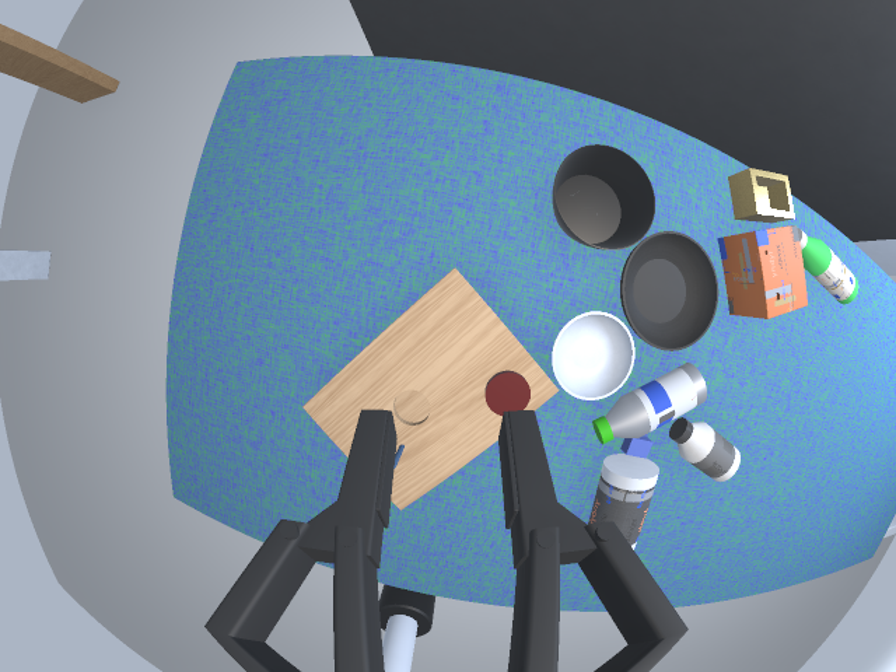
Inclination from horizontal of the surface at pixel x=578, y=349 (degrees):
0
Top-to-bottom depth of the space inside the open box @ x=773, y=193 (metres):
0.039
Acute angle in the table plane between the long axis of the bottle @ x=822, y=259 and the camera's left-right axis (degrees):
21
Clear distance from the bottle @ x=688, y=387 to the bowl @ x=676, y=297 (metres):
0.023
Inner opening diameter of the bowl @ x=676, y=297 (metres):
0.127
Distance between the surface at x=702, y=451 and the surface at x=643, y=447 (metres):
0.076
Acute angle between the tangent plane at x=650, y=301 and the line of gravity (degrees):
90
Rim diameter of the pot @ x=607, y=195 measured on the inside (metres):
0.105
